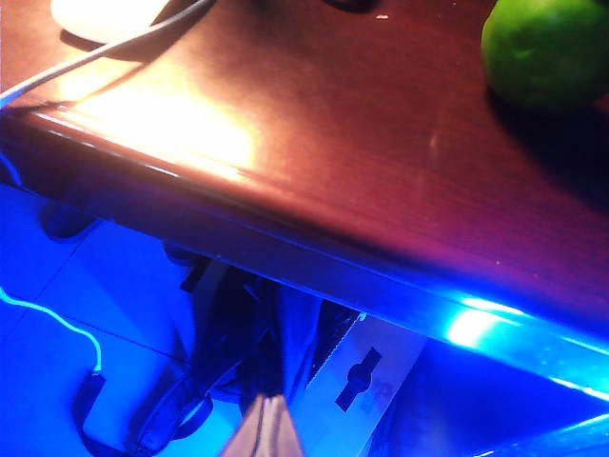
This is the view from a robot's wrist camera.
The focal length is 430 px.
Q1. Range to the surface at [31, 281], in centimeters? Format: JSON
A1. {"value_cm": 91.6}

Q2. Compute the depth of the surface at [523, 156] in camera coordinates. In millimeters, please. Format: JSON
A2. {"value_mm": 243}

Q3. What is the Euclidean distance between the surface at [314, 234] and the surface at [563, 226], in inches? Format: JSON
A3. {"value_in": 5.0}

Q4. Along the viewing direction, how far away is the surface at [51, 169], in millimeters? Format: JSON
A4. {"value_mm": 215}

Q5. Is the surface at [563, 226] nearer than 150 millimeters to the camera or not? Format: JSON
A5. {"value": false}

